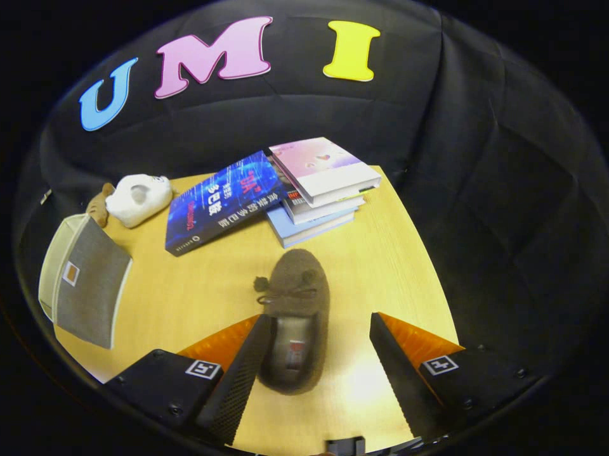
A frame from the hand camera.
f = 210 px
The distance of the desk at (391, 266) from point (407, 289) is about 5.8 cm.
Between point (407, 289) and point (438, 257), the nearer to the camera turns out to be point (407, 289).
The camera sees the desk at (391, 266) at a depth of 33.6 cm.
